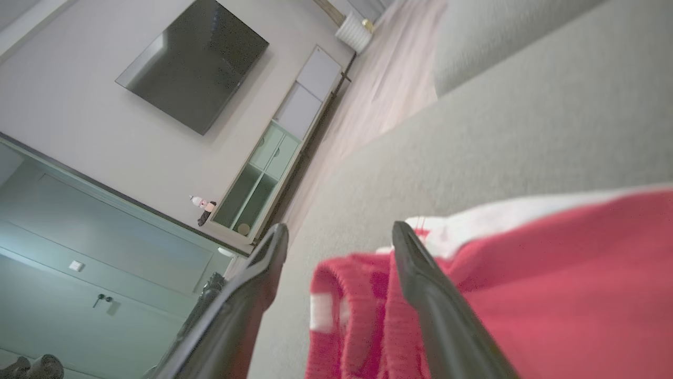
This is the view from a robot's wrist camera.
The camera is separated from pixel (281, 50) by 271.4 cm.
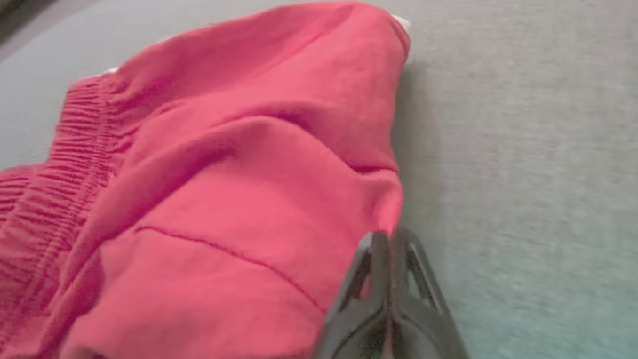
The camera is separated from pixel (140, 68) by 18.9 cm.
